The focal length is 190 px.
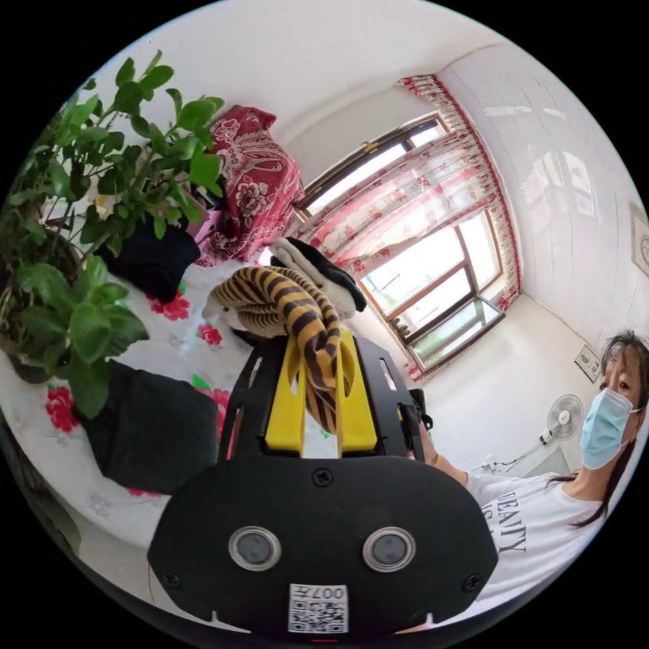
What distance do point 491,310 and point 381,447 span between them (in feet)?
10.169

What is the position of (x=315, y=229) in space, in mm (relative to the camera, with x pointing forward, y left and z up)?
(1653, 103, 944)

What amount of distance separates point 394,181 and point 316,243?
99.0 cm

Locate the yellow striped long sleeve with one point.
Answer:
(291, 307)

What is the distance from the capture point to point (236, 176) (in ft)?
1.886

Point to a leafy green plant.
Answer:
(101, 203)

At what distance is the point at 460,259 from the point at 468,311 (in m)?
0.836

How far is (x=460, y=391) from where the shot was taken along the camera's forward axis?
6.807ft

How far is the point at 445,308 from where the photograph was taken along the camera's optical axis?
2521 mm

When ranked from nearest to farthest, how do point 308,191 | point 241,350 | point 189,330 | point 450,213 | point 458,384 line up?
point 189,330, point 241,350, point 308,191, point 450,213, point 458,384

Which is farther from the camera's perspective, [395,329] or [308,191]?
[395,329]

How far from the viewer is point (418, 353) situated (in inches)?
104.62

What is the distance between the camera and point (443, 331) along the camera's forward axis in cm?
260.0

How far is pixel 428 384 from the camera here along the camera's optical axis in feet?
8.056

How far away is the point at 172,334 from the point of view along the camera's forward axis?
0.412 metres

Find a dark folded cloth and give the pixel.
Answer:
(152,433)

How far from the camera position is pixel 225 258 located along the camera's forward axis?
83.0 centimetres

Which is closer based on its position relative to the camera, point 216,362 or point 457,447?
point 216,362

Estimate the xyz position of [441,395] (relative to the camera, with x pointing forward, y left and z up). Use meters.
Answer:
(2.240, -1.576, -0.896)

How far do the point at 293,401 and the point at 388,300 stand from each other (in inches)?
98.41

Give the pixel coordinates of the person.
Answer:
(541, 520)
